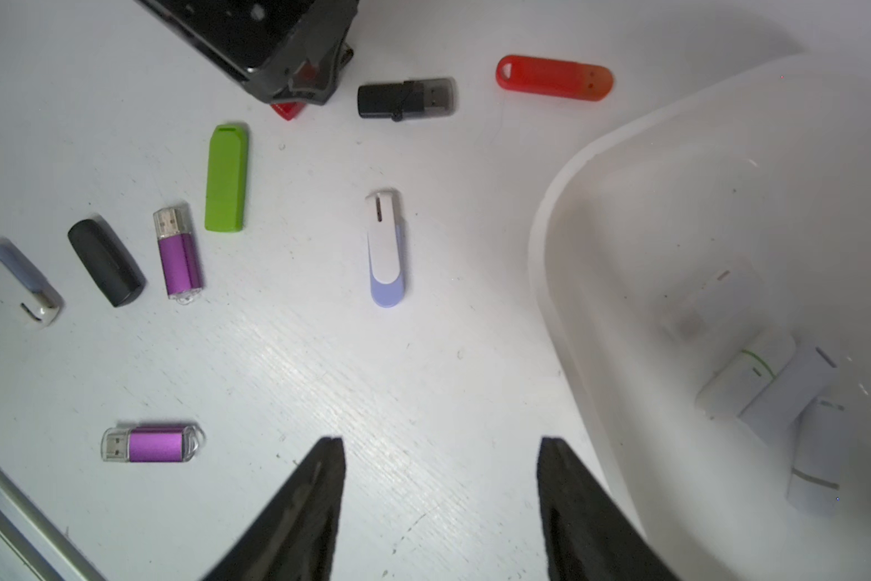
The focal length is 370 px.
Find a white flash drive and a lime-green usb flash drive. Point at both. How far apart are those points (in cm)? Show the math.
White flash drive: at (384, 232), depth ~ 20.8 cm
Lime-green usb flash drive: at (228, 146), depth ~ 21.2 cm
Gap across the image ~ 10.0 cm
Depth gap = 21.2 - 20.8 = 0.4 cm
Straight-line distance = sqrt(gap across the image**2 + depth gap**2) = sqrt(10.0**2 + 0.4**2) = 10.0 cm
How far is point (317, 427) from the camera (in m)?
0.208
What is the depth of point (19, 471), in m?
0.216
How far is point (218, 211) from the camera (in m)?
0.211
